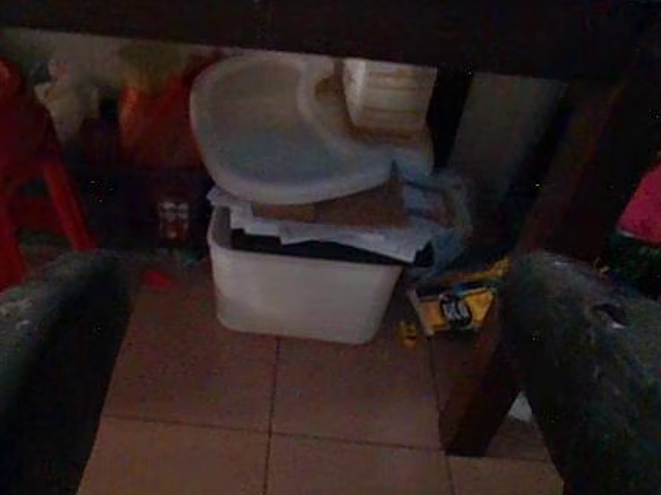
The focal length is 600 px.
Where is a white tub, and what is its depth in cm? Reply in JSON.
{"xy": [273, 295], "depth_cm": 95.6}
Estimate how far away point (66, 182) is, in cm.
90.0
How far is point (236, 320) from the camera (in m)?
1.009
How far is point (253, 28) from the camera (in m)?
0.479
